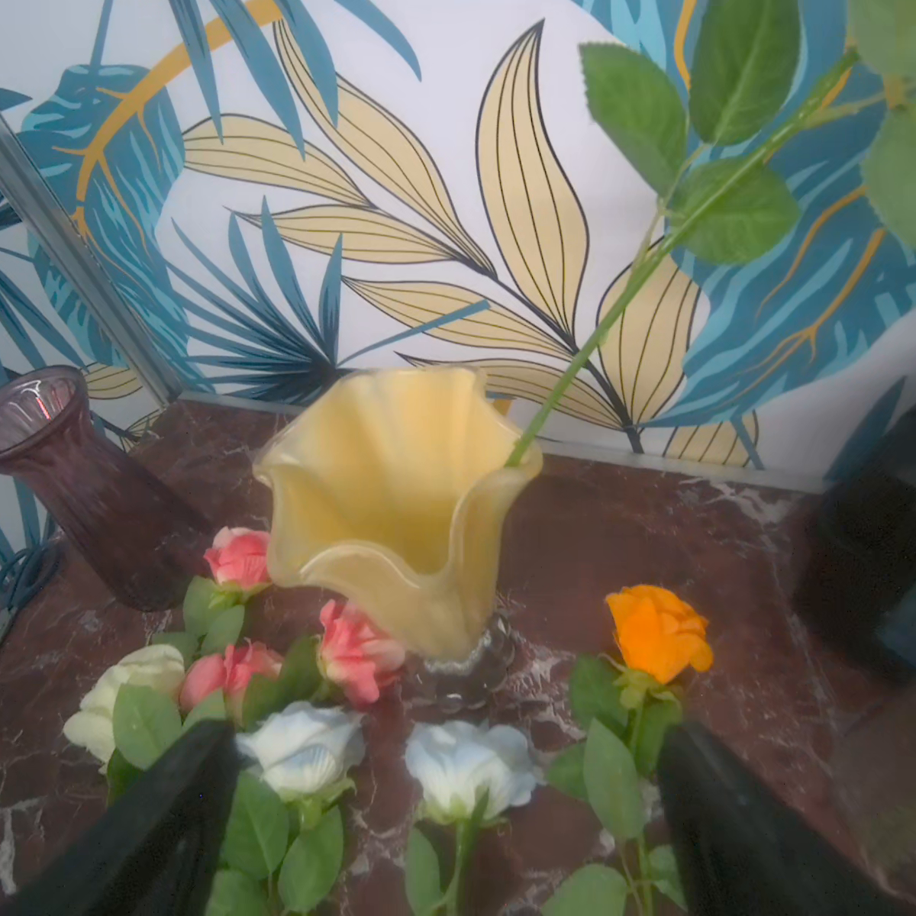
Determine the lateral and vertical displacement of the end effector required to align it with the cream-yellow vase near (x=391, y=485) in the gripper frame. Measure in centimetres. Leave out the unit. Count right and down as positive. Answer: (-3.6, 8.1)
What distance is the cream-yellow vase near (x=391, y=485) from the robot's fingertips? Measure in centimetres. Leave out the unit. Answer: 24.5
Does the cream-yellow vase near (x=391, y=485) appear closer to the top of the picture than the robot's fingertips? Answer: yes
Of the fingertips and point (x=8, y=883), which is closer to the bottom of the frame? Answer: point (x=8, y=883)
